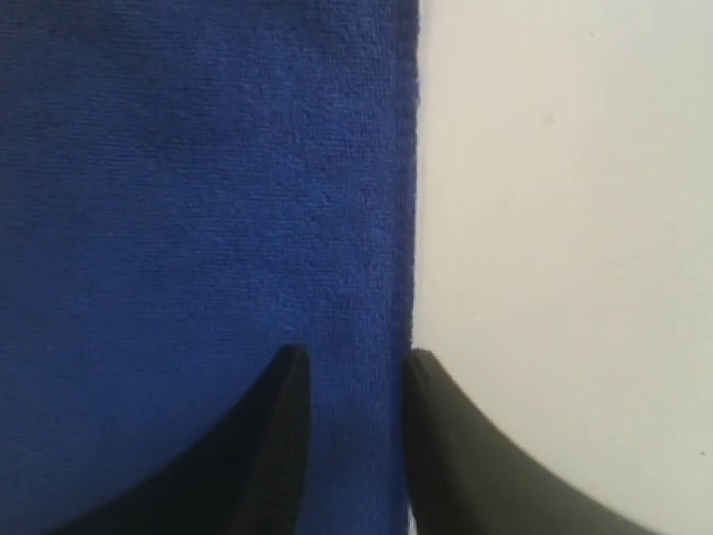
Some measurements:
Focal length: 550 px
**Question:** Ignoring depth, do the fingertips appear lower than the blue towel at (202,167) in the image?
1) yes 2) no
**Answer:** 1) yes

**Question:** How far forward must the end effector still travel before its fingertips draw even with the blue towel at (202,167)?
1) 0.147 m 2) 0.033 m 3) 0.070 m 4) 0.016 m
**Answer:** 2) 0.033 m

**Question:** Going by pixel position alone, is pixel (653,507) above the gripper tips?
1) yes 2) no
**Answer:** 2) no

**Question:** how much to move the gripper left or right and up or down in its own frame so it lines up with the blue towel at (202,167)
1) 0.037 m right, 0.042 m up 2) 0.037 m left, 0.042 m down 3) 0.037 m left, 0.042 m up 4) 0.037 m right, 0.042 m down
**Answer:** 3) 0.037 m left, 0.042 m up

